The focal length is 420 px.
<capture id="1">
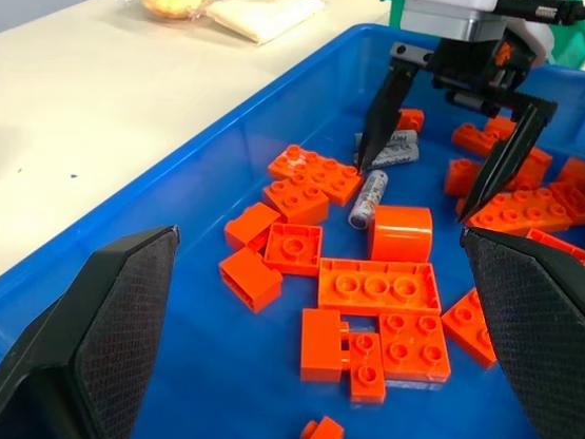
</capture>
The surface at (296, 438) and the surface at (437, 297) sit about 9.5 centimeters from each other.
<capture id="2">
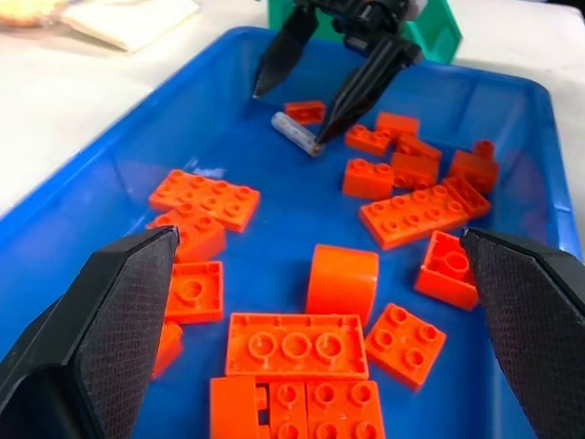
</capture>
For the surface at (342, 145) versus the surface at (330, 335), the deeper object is the surface at (342, 145).
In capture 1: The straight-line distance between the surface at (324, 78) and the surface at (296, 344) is 20.3 centimeters.
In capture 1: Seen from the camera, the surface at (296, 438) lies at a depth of 17.8 centimeters.
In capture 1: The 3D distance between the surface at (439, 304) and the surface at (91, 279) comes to 17.7 centimeters.
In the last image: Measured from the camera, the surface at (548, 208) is 19.7 centimeters away.
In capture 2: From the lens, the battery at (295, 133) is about 30.0 centimeters away.
